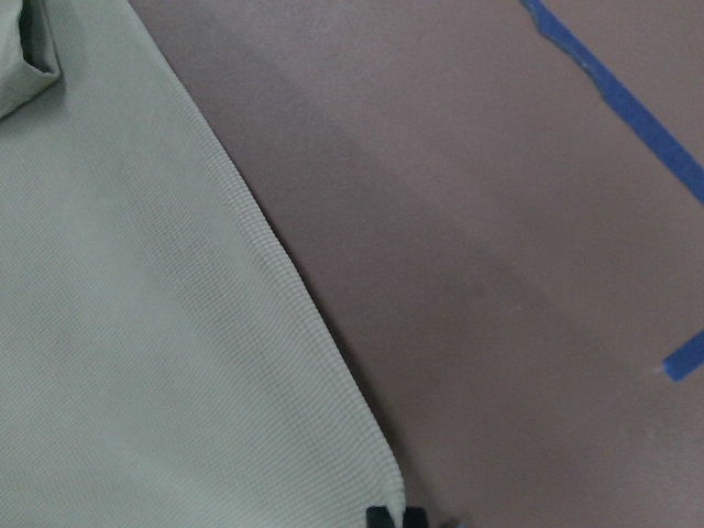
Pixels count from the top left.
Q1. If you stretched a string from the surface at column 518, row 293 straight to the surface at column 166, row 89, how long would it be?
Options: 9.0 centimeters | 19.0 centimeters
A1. 19.0 centimeters

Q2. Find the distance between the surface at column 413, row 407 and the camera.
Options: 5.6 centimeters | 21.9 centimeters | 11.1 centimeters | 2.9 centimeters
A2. 21.9 centimeters

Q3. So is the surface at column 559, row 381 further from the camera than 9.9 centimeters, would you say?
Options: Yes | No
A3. Yes

